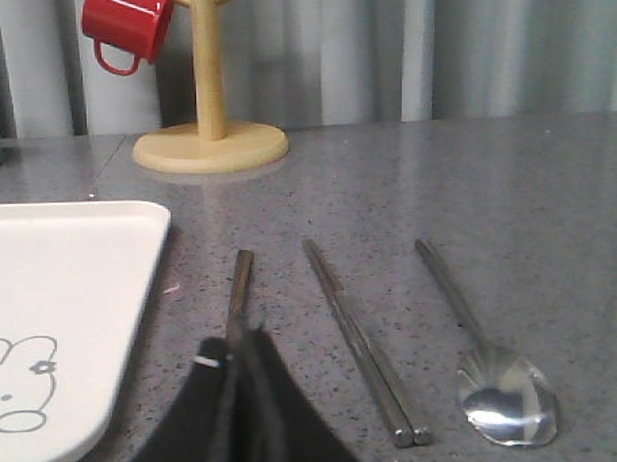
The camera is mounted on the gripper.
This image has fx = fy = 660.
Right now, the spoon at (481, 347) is twenty-two centimetres from the gripper tips.
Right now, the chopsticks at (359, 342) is twenty centimetres from the gripper tips.
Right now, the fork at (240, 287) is twenty-five centimetres from the gripper tips.
